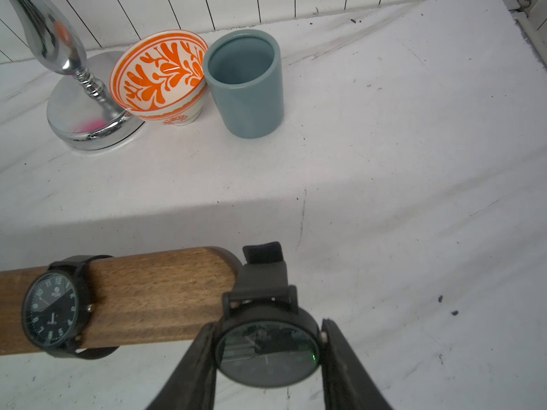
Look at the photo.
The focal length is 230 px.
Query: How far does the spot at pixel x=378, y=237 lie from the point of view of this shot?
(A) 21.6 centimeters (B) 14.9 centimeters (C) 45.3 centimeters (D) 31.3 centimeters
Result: (A) 21.6 centimeters
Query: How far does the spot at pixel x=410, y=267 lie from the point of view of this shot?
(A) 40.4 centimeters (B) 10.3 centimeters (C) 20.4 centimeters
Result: (C) 20.4 centimeters
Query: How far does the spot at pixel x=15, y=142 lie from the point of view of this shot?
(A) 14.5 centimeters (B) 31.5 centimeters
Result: (B) 31.5 centimeters
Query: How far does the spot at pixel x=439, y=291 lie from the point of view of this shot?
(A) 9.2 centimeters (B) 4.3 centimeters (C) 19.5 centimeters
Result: (C) 19.5 centimeters
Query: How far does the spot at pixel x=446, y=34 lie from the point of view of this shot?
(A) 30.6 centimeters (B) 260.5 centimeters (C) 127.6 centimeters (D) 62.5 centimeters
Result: (A) 30.6 centimeters
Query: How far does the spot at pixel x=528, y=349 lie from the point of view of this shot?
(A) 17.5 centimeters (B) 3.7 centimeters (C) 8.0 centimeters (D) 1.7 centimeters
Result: (A) 17.5 centimeters
